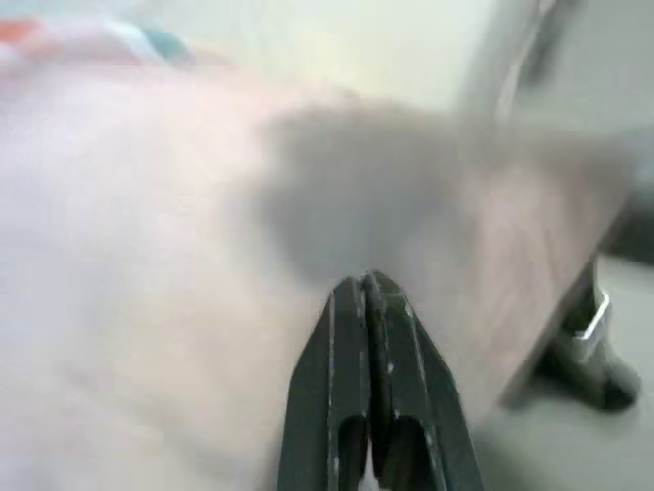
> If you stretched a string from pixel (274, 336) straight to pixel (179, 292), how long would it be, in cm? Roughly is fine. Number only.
3
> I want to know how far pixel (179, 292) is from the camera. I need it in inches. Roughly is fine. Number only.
4
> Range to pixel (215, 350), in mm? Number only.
98
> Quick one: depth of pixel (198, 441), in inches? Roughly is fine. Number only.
4
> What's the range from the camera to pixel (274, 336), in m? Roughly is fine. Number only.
0.10
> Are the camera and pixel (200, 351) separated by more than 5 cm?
Yep.
